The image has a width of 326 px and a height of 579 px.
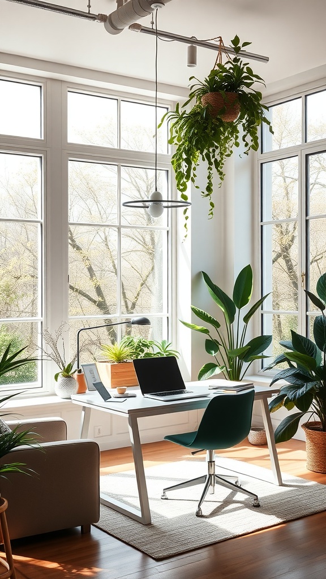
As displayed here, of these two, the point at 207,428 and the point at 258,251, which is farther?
the point at 258,251

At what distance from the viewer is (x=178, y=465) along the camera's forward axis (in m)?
4.87

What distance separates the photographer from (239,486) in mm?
4016

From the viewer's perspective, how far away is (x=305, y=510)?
149 inches

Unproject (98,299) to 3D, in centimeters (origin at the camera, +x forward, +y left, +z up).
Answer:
(559, 59, -10)

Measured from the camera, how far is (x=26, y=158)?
522cm

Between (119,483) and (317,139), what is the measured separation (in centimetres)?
343

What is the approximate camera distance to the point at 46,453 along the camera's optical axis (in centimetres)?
331

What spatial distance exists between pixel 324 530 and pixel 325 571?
562 millimetres

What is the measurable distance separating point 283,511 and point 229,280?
2.73 m

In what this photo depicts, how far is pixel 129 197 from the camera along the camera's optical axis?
19.1 ft

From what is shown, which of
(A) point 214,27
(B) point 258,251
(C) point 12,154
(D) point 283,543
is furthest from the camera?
(B) point 258,251

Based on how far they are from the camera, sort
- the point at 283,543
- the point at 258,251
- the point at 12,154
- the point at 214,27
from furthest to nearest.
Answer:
the point at 258,251
the point at 12,154
the point at 214,27
the point at 283,543

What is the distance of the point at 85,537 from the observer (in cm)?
344

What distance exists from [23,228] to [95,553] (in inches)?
114

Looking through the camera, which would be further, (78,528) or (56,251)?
(56,251)

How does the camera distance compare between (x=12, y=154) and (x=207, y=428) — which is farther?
(x=12, y=154)

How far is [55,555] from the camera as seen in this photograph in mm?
3205

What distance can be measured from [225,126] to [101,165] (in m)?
2.00

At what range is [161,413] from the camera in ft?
12.2

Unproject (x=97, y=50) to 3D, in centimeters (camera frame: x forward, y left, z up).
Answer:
(480, 52, 189)

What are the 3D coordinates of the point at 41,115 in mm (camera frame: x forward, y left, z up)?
(5281, 1053, 1514)

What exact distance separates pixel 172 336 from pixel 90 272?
1096mm
